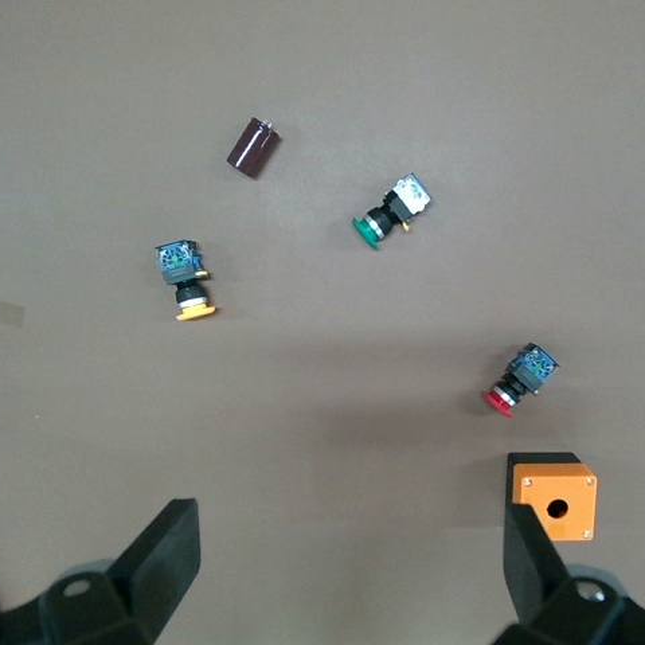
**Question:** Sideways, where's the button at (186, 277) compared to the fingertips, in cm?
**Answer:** 19.1 centimetres left

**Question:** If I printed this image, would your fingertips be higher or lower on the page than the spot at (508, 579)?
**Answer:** Higher

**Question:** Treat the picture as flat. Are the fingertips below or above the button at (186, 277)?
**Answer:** Below

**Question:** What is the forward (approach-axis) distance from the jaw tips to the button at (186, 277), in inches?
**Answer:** About 14.6 inches

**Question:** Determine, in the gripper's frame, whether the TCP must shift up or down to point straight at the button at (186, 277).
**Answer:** Up

